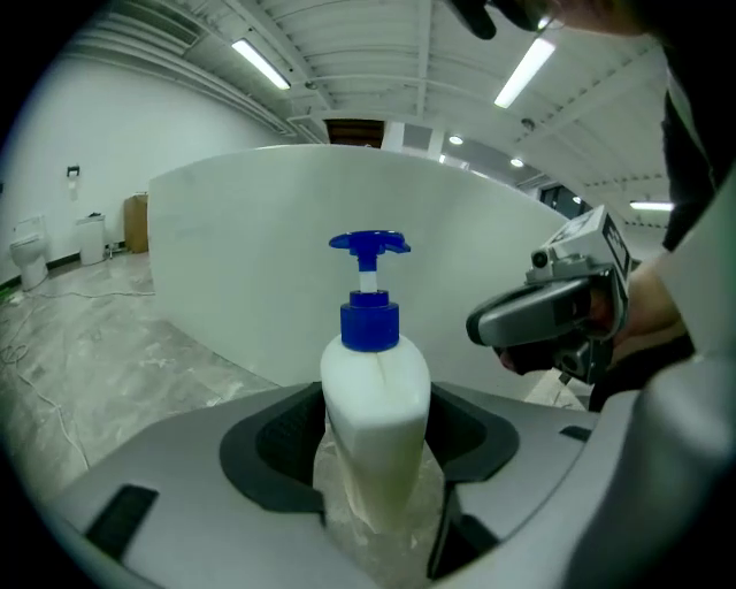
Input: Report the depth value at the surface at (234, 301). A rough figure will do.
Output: 41 cm.
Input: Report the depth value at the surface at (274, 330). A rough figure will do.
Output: 43 cm.
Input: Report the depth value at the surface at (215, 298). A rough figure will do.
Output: 40 cm.
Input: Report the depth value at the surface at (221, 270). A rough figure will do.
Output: 39 cm.
